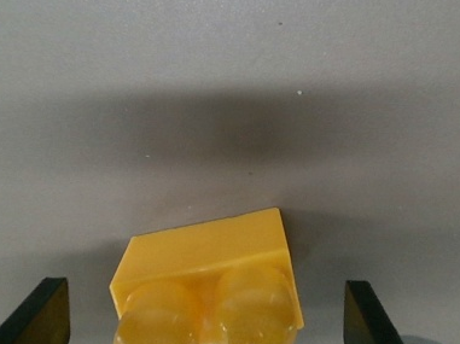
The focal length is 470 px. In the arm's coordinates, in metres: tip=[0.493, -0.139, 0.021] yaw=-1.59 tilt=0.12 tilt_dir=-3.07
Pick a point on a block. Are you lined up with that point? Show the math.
Block: pixel (205, 284)
Going straight down, the gripper lands at: (208, 290)
Offset right in the picture ≈ 0.000 m
Offset up in the picture ≈ 0.006 m
Picture right, in the arm's axes = (cos(yaw), sin(yaw)) = (cos(-1.59), sin(-1.59)) = (-0.019, -1.000)
Picture up, in the arm's axes = (-sin(yaw), cos(yaw)) = (1.000, -0.019)
Move = offset right × picture right + offset up × picture up = 0.000 × (-0.019, -1.000) + 0.006 × (1.000, -0.019) = (0.006, 0.000) m
New position = tip + move = (0.493, -0.139) + (0.006, 0.000) = (0.499, -0.139) m
Length of the move = √(0.006² + 0.000²) = 0.006 m
Lined up (within 0.02 m)? 0.006 < 0.02, so yes
